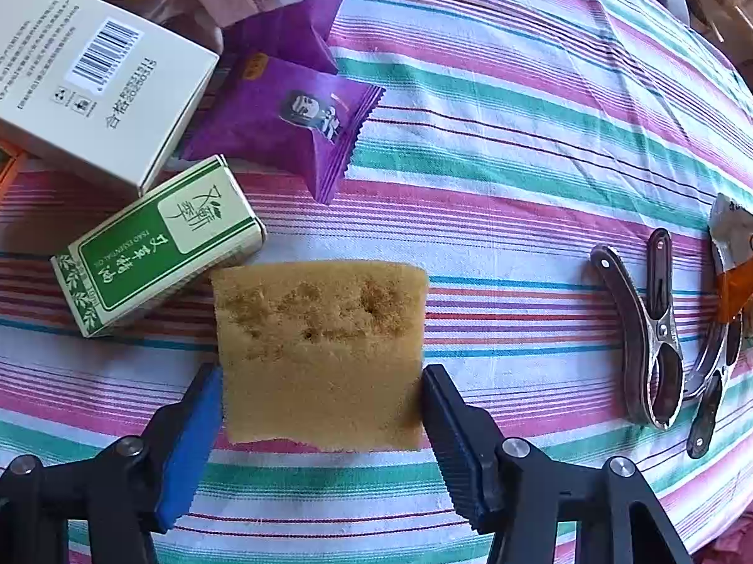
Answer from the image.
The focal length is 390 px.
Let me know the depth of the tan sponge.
4.2 inches
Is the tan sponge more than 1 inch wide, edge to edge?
yes
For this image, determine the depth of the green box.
4.4 inches
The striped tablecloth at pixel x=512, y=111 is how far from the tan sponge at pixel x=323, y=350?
5.7 inches
